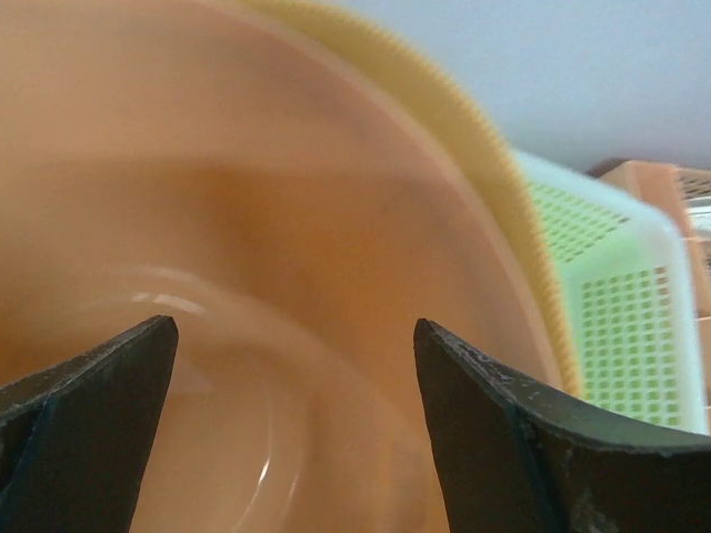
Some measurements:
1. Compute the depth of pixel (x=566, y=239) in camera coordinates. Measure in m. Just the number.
0.487
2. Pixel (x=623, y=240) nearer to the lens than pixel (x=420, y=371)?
nope
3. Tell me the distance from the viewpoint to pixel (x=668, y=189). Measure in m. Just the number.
0.523
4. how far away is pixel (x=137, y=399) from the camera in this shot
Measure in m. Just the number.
0.112
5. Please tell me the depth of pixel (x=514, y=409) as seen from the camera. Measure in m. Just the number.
0.081
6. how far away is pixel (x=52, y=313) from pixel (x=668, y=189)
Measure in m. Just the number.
0.569
